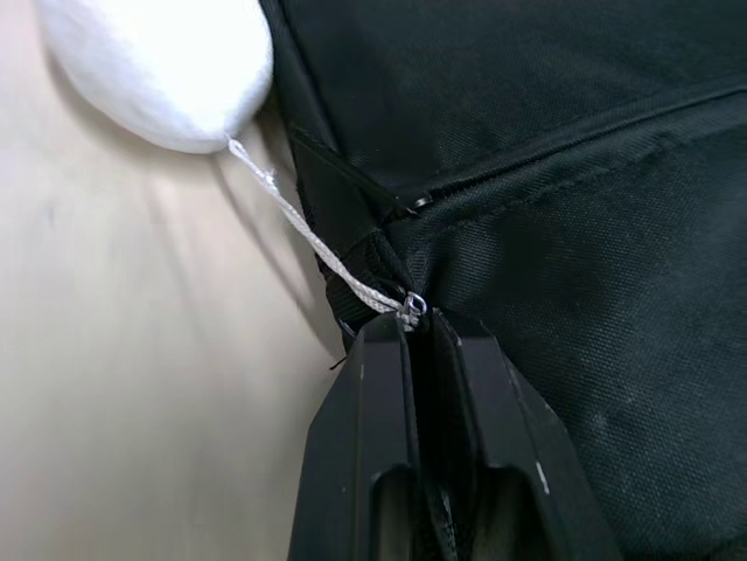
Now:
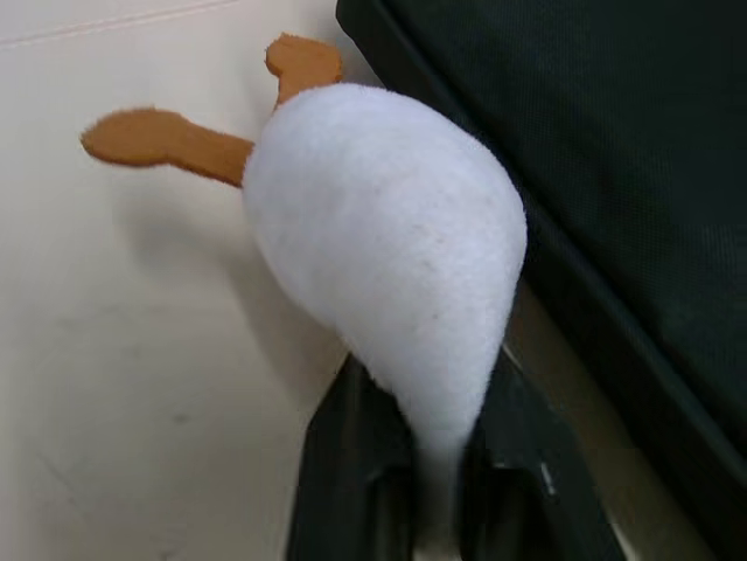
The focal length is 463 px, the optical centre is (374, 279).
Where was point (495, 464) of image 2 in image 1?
on the gripper
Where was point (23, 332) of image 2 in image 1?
out of view
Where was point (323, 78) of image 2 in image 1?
out of view
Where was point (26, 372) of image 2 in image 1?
out of view
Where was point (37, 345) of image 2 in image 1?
out of view
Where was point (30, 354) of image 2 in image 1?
out of view
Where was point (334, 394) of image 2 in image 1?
on the gripper
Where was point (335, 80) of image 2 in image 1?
out of view
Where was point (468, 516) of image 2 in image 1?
on the gripper
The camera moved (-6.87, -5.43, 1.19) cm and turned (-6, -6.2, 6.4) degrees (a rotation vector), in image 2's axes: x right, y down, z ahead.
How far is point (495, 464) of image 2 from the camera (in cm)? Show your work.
Match in image 1: it moves with the camera, so can't triangulate
Estimated depth ≈ 5.3 cm
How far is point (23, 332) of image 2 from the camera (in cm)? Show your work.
Match in image 1: out of view, so can't triangulate
Estimated depth ≈ 10.4 cm
